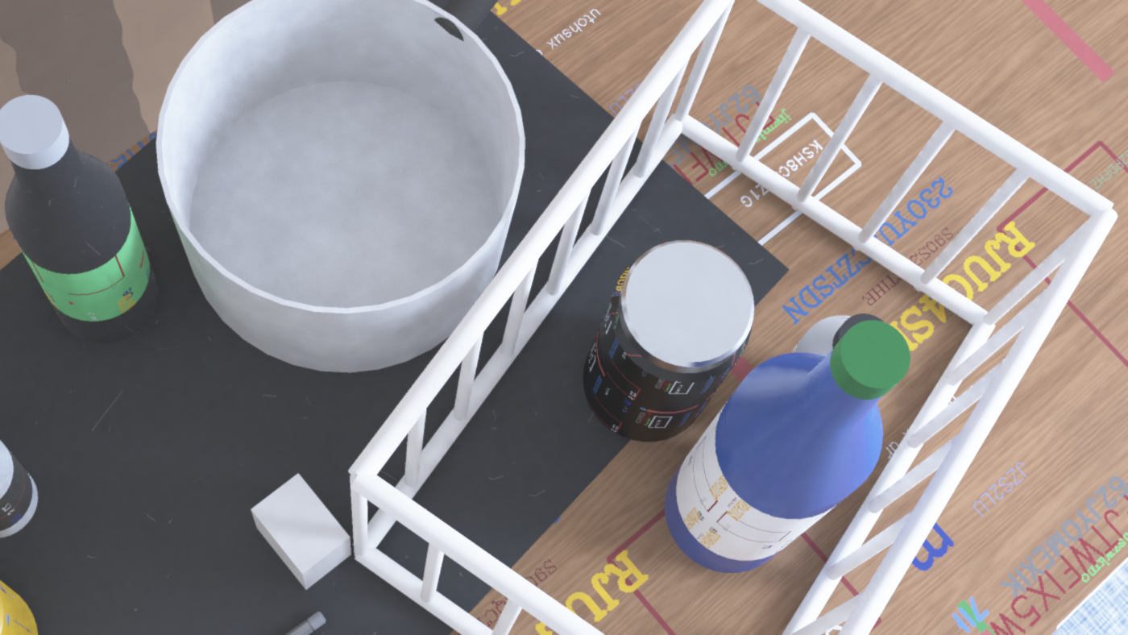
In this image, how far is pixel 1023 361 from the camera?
2.640 ft

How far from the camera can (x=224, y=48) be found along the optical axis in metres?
0.92

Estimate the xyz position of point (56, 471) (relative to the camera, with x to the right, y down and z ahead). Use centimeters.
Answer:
(-28.9, 8.8, 92.3)

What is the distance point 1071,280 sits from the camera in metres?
0.82

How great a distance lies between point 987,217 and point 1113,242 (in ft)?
0.60

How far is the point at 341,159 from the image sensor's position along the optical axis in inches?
39.42

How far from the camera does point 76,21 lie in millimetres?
1313

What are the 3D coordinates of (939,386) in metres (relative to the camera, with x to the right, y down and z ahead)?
(0.229, 0.042, 0.987)

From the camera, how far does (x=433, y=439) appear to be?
94.1 cm

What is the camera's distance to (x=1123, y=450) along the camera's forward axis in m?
1.00

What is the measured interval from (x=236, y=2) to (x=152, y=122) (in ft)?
0.51

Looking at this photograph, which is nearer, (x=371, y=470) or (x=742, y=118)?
(x=371, y=470)

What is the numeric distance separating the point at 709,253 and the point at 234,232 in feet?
1.00

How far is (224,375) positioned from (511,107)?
0.23m

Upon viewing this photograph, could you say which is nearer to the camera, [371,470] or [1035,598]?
[371,470]

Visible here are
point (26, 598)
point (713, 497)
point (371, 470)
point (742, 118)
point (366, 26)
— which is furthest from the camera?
point (742, 118)

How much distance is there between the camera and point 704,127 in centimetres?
102.6
